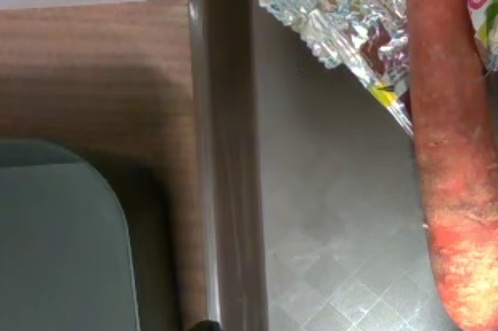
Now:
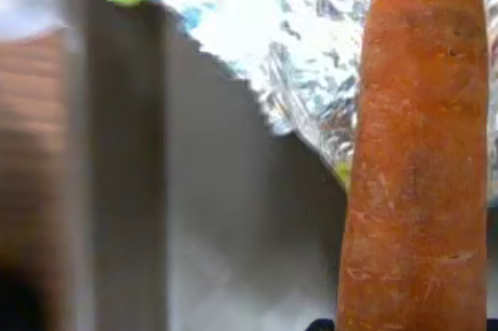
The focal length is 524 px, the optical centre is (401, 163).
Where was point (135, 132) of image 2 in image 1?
[233, 61]
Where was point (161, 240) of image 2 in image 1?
[253, 140]
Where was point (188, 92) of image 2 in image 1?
[268, 32]
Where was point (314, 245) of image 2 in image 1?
[362, 138]
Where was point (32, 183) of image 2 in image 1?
[159, 105]
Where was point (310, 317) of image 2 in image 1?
[363, 191]
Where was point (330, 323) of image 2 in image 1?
on the gripper
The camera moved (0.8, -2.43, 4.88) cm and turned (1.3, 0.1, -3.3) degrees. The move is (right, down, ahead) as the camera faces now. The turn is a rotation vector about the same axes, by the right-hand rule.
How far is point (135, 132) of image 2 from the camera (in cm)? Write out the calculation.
Same point in image 1: (233, 61)
Lens distortion: small
With the camera's turn undone = (233, 61) rotated by (-1.3, -0.1, 3.3) degrees = (239, 64)
Parallax in x = 239 - 135 = 104 px
Pixels from centre = 239 - 401 = -162 px
Depth = (focal length * move right - pixels from centre * move ahead) / parallax = (524 * 0.8 - (-162) * 4.88) / 104 = (419.2 - (-790.56)) / 104 = 1209.76 / 104 = 11.6 cm
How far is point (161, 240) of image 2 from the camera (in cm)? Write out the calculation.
Same point in image 1: (253, 140)
Lens distortion: small
With the camera's turn undone = (253, 140) rotated by (-1.3, -0.1, 3.3) degrees = (253, 143)
Parallax in y = 143 - 240 = -97 px
Pixels from centre = 143 - 163 = -20 px
Depth = (focal length * move down - pixels from centre * move ahead) / parallax = (524 * (-2.43) - (-20) * 4.88) / (-97) = (-1273.32 - (-97.6)) / (-97) = -1175.72 / (-97) = 12.1 cm
